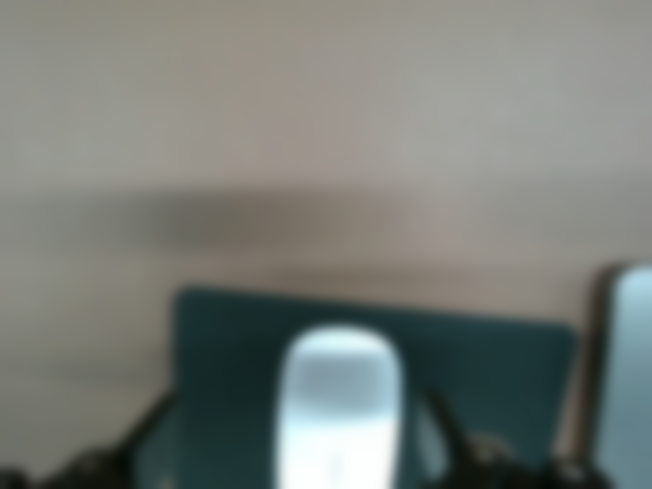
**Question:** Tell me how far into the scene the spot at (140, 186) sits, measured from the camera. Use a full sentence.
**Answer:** Measured from the camera, the spot at (140, 186) is 18.4 cm away.

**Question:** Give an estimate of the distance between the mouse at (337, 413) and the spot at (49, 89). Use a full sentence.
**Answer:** Measured point to point, the mouse at (337, 413) and the spot at (49, 89) are 19.9 cm apart.

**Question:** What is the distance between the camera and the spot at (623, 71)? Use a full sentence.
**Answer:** Looking through the camera, the spot at (623, 71) is about 16.6 cm away.

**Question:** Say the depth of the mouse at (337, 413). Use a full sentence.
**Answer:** From the viewpoint of this photo, the mouse at (337, 413) is 19.1 cm away.

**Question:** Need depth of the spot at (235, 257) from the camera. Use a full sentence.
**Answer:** The spot at (235, 257) appears at a camera distance of 19.0 cm.

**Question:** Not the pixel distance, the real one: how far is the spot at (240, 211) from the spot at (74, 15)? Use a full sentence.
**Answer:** The actual distance between the spot at (240, 211) and the spot at (74, 15) is close to 10.8 cm.

